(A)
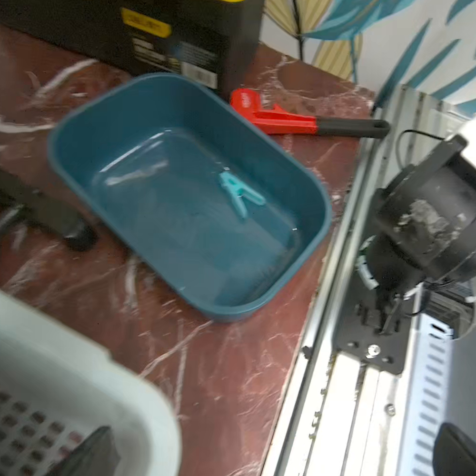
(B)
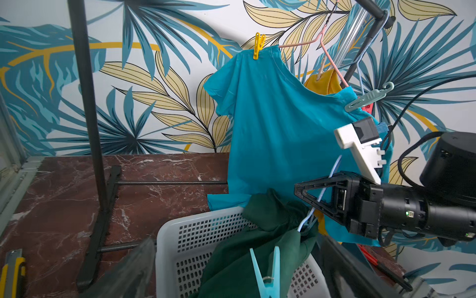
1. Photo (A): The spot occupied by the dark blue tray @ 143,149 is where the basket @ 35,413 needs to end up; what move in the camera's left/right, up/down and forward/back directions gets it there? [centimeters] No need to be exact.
3 centimetres to the right, 23 centimetres up, 12 centimetres forward.
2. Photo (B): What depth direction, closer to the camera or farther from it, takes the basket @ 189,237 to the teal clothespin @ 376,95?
Closer.
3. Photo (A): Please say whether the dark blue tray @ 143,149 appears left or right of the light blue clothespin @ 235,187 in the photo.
Left.
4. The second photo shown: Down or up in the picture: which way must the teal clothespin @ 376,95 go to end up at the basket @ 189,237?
Down.
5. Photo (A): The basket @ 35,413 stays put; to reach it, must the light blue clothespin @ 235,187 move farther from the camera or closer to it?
Closer.
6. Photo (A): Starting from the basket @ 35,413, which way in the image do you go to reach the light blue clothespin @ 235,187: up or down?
Up.
